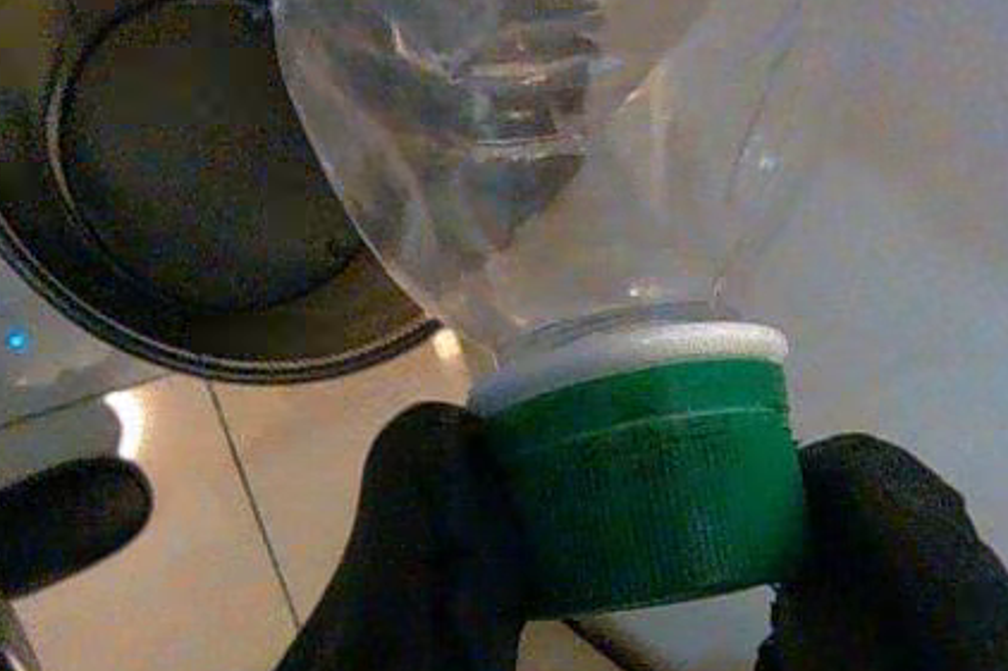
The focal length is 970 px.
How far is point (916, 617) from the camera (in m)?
0.070
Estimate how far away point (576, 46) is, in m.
0.119
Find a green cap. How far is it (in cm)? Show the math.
Location: (646, 473)
Opposite edges: (520, 510), (797, 459)
Span in the image = sqrt((797 - 520)^2 + (510 - 459)^2) = 282 px
True span ≈ 2.5 cm
Distance = focal length * true span / span in the image = 970 * 2.5 / 282 = 8.6 cm
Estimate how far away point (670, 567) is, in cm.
7.8
